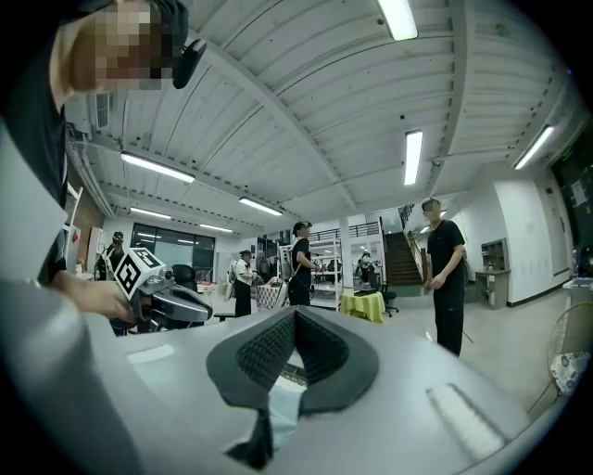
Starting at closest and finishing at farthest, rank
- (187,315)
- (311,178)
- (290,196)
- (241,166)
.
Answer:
(187,315), (241,166), (311,178), (290,196)

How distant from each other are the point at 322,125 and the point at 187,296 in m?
2.128

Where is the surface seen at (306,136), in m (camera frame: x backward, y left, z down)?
(-1.563, -0.140, -1.299)

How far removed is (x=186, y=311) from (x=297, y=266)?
60.75 inches

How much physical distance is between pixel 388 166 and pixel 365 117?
4.006 ft

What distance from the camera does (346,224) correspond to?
3.945 metres

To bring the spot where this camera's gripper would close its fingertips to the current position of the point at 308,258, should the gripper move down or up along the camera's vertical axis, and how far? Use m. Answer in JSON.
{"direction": "down", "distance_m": 0.206}

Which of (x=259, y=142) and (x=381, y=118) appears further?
(x=259, y=142)

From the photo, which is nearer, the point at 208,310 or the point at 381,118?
the point at 208,310

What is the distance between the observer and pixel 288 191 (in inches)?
126.19

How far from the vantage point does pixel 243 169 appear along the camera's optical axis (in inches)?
92.08

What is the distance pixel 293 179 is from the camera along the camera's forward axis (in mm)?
2755

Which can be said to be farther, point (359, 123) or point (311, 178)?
point (311, 178)

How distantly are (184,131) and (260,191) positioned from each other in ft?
6.488

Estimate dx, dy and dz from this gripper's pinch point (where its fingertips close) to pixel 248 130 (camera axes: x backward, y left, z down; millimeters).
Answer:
(-1455, 622, -1507)

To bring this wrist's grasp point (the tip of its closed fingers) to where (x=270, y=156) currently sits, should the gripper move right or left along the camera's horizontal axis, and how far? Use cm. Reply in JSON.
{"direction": "left", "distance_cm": 40.7}

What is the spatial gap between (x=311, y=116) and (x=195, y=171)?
222.3cm

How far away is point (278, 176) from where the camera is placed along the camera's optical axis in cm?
264.1

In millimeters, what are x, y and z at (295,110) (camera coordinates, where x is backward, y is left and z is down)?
(-1316, 3, -1504)

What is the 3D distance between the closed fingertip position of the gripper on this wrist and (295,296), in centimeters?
168.2

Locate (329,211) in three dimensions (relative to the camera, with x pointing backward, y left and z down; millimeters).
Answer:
(-4343, -1087, -826)

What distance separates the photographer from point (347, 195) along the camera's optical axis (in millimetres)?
3020

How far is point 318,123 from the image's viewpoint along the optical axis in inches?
58.86

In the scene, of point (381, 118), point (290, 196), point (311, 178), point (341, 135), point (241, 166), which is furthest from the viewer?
point (290, 196)

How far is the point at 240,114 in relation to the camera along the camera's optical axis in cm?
131.3

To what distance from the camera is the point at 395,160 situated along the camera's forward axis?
6.565 ft

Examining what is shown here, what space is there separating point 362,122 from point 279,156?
134.2 cm
